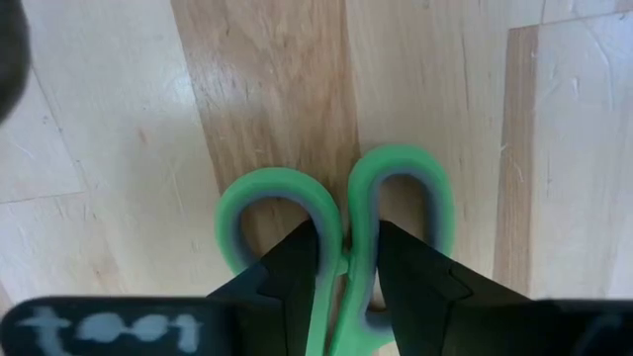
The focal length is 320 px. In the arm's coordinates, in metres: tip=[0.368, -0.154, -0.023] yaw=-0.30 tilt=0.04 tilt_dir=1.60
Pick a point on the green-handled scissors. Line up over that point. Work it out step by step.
Green-handled scissors: at (340, 237)
Where the gripper would land: (348, 236)
Error right in the picture ≈ -0.004 m
Error up in the picture ≈ 0.010 m
Picture right, in the arm's axes = (cos(yaw), sin(yaw)) = (cos(-0.30), sin(-0.30)) = (0.955, -0.296)
Picture up, in the arm's axes = (-sin(yaw), cos(yaw)) = (0.296, 0.955)
Move = error right · picture right + error up · picture up = -0.004 · (0.955, -0.296) + 0.010 · (0.296, 0.955) = (-0.001, 0.011) m
New position = tip + move = (0.368, -0.154) + (-0.001, 0.011) = (0.367, -0.143) m
Distance to move = √((-0.001)² + 0.011²) = 0.011 m
Lined up before the move (within 0.02 m)? 0.011 < 0.02, so yes
